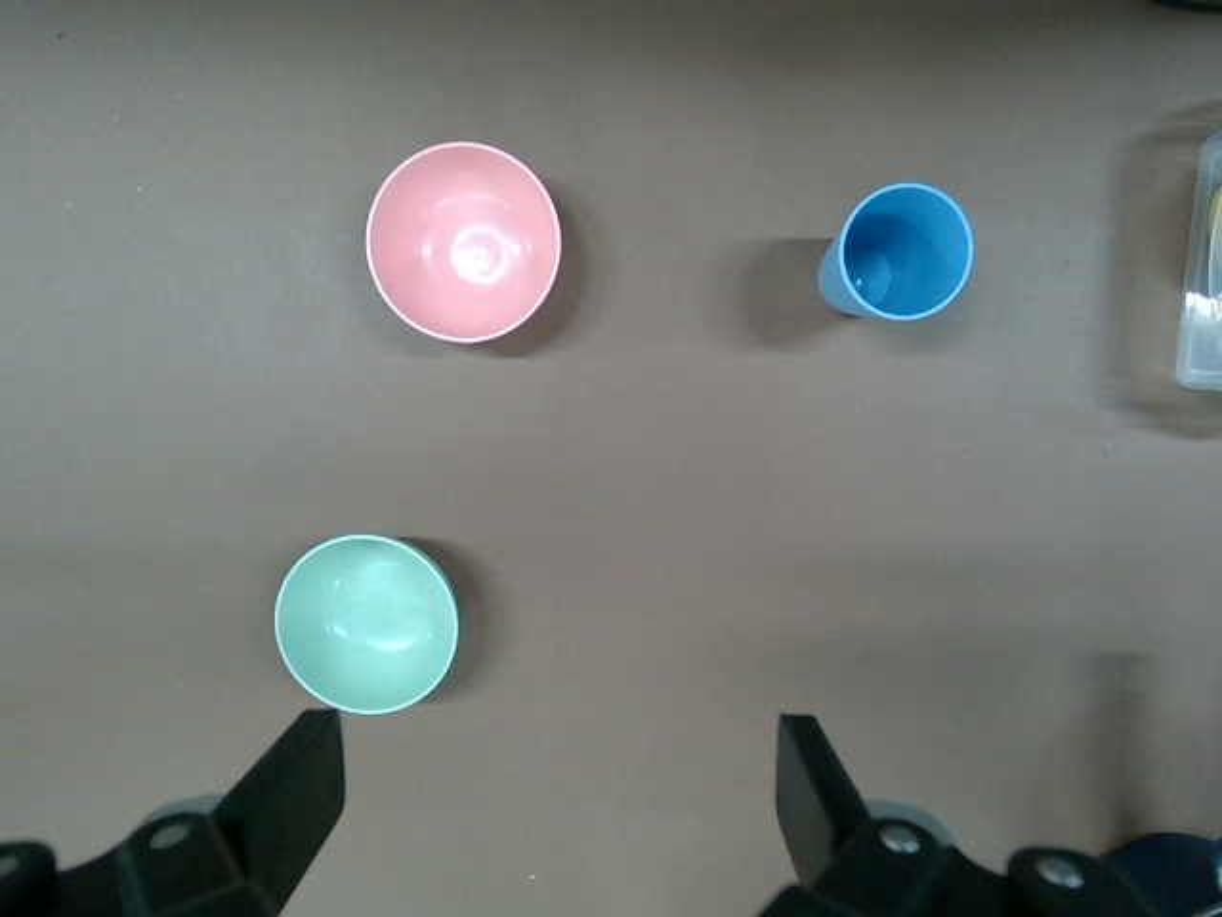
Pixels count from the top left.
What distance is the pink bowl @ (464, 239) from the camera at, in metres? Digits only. 0.550
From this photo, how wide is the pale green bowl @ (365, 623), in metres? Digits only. 0.133
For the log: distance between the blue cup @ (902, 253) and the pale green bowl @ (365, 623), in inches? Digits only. 19.3
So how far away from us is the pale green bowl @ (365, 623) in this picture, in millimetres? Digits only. 580
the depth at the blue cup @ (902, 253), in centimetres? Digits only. 52.8
